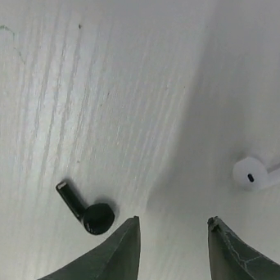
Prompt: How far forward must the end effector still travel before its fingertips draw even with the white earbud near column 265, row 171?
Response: 0.7 inches

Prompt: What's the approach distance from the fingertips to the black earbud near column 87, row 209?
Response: 0.4 inches

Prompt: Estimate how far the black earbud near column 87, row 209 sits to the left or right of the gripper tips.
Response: left 1.7 inches

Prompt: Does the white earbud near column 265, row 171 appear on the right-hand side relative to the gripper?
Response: yes

